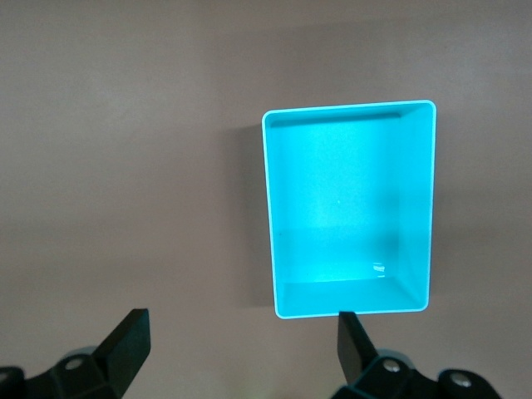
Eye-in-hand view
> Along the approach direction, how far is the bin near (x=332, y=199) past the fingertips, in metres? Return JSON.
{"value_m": 0.375}
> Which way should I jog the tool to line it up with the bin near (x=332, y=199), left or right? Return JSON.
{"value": "right"}
